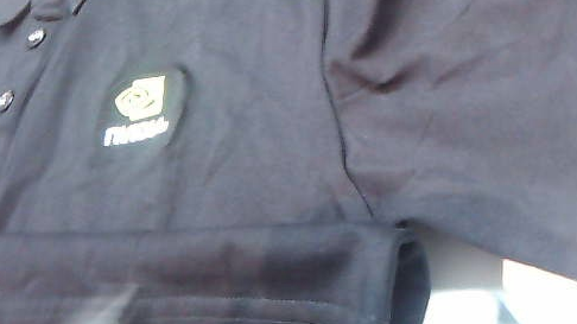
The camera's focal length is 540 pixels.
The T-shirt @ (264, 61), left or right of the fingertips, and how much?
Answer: left: 1.5 inches
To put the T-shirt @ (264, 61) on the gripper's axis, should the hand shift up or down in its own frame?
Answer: down
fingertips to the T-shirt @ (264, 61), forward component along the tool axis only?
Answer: 5.7 inches
